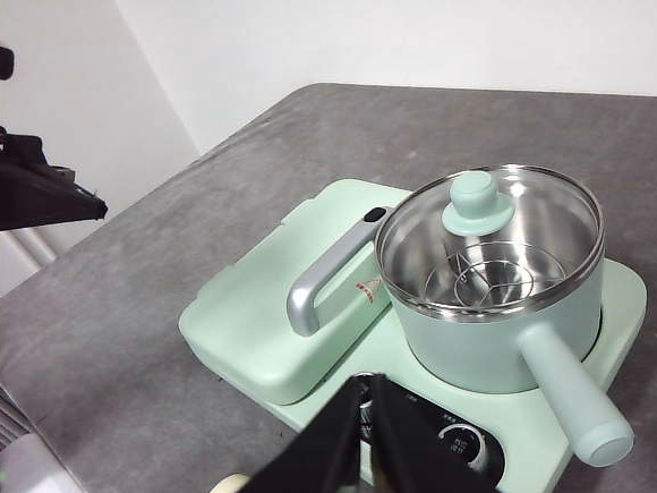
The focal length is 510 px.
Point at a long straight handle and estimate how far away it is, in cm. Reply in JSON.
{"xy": [599, 435], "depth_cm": 25.9}
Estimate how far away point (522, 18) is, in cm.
74.0
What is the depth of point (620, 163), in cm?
60.3
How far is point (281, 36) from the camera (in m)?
1.08
